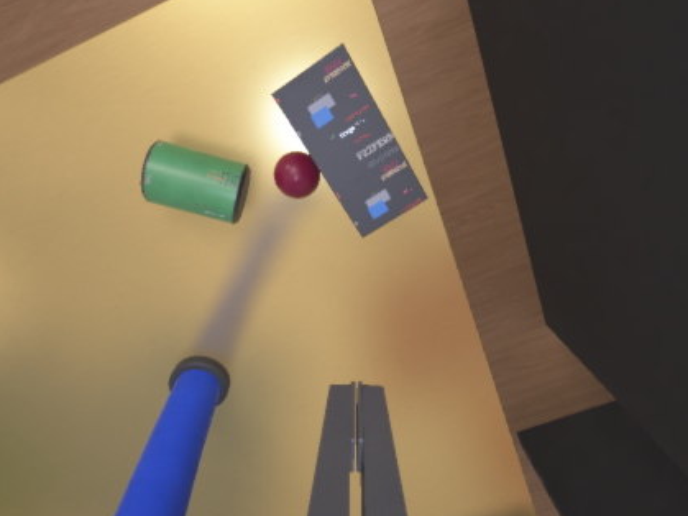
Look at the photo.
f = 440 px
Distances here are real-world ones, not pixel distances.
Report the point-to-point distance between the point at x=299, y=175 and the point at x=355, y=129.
18.6 cm
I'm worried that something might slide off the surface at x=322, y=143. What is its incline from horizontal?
0 degrees
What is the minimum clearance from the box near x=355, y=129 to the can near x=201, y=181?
8.7 cm
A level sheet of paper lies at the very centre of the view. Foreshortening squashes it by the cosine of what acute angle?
21 degrees
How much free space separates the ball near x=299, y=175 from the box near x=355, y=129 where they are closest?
1.7 cm
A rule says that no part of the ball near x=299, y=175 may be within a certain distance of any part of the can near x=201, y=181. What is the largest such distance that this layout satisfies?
2.8 cm
